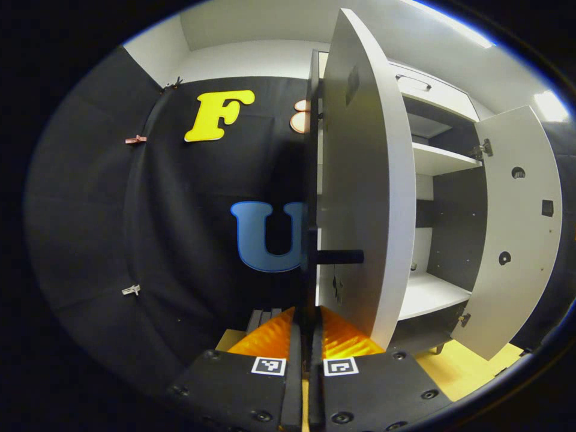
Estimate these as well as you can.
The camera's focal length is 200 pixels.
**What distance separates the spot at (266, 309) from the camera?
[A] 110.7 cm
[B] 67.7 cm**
[B] 67.7 cm

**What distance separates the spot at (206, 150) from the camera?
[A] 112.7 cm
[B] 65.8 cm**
[B] 65.8 cm

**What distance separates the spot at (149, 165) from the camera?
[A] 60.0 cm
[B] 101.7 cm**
[A] 60.0 cm

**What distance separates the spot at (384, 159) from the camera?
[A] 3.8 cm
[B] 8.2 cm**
[B] 8.2 cm

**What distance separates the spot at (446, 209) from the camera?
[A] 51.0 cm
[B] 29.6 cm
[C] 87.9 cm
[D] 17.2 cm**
[A] 51.0 cm

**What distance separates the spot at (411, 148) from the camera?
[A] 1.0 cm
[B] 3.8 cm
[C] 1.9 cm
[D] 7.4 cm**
[D] 7.4 cm

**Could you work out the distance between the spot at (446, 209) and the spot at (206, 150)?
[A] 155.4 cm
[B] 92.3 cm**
[B] 92.3 cm

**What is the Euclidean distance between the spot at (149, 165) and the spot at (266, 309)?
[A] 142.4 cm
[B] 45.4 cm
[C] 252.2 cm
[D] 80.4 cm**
[D] 80.4 cm

